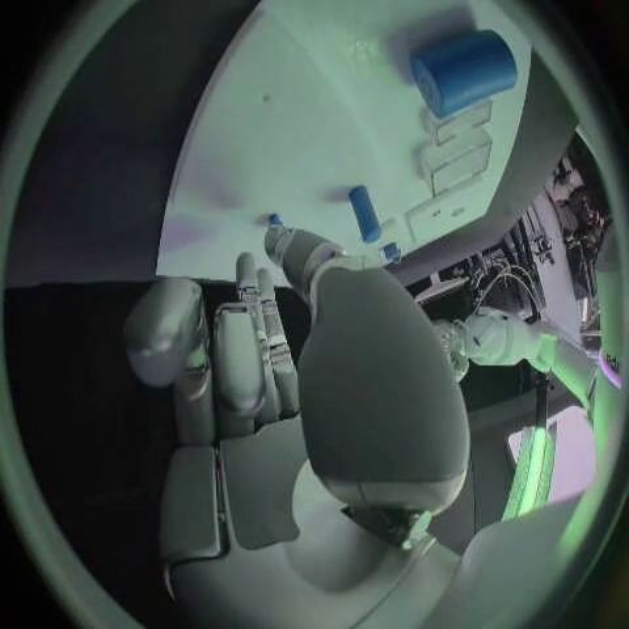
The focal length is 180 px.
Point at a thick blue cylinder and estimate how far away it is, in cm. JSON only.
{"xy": [370, 228], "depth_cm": 12.1}
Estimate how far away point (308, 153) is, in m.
0.10
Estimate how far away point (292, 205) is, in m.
0.14
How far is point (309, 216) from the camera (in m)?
0.17
